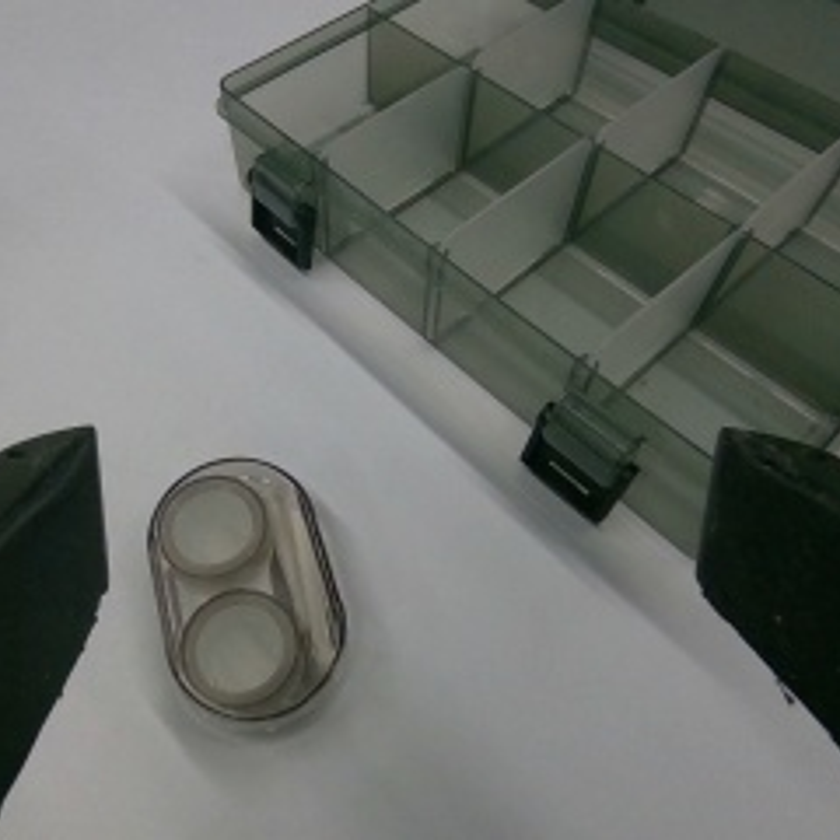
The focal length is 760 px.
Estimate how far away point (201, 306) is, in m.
0.242
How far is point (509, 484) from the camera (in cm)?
20.6
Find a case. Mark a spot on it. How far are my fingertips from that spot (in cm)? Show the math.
Where the fingertips would meet: pixel (394, 463), depth ≈ 11.2 cm
Case: pixel (246, 586), depth ≈ 17.6 cm
Forward = object depth - fingertip depth = 17.6 - 11.2 = 6.4 cm
Right of the fingertips ≈ -2.9 cm
Down from the fingertips ≈ 3.2 cm
Total distance = √(forward² + right² + down²) = √(6.4² + (-2.9)² + 3.2²) = 7.7 cm
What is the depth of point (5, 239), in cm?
26.1
